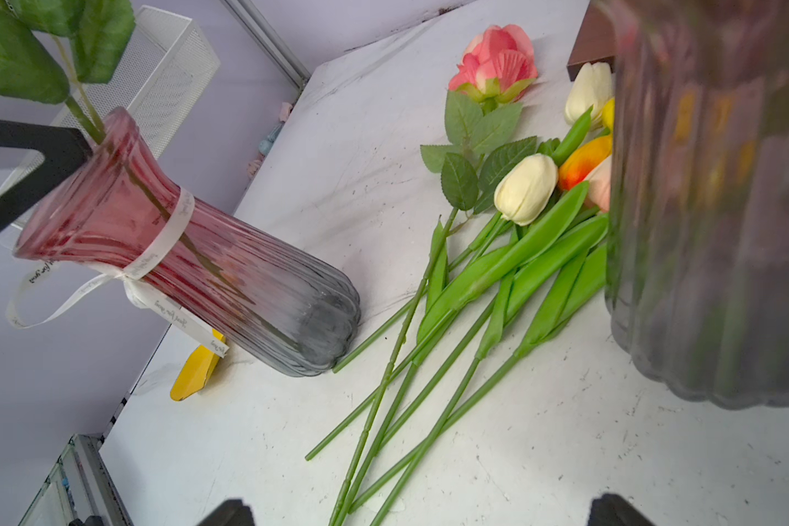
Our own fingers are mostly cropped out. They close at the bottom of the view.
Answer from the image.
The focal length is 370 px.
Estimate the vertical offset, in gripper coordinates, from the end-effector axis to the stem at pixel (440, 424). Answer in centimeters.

Go 9.5 cm down.

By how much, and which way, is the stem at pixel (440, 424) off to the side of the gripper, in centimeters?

Close to 1.4 cm to the right.

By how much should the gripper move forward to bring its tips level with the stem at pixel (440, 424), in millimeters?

133 mm in the pointing direction.

